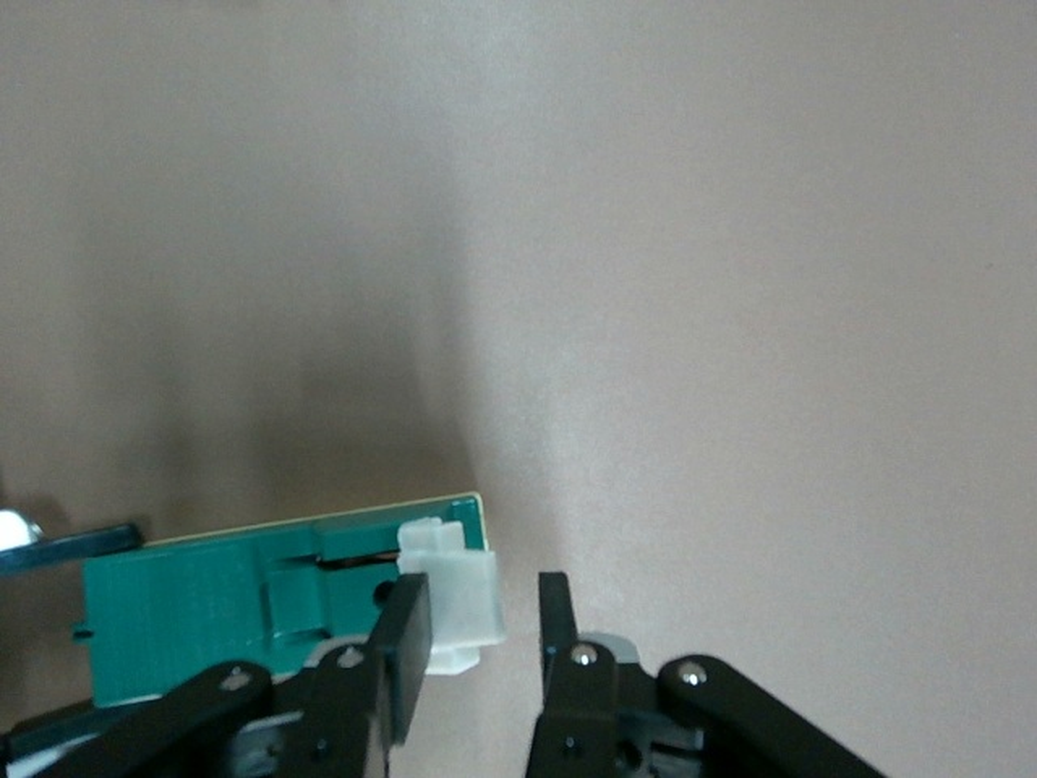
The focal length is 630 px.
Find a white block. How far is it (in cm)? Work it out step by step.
Position in the image: (449, 603)
Edge pixels: (434, 517), (473, 655)
Apparent size = sqrt((473 - 434)^2 + (655 - 517)^2) = 143 px
Actual size ≈ 3.9 cm
Distance from the camera = focal length * actual size / apparent size = 630 * 3.9 / 143 = 17.2 cm
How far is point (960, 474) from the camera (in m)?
0.247
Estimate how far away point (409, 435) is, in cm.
22.4
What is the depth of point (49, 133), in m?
0.217
